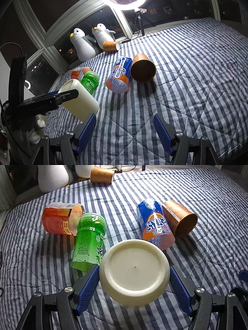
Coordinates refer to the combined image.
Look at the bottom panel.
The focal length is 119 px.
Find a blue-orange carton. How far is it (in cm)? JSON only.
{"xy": [154, 222], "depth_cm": 24.0}
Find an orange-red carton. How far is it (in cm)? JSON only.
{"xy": [61, 221], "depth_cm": 23.0}
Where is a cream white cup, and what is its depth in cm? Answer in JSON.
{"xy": [135, 274], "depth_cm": 10.3}
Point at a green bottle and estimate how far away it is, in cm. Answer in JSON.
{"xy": [88, 243], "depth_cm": 20.9}
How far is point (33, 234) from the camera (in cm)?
27.9
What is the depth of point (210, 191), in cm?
44.6
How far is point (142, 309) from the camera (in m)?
0.188
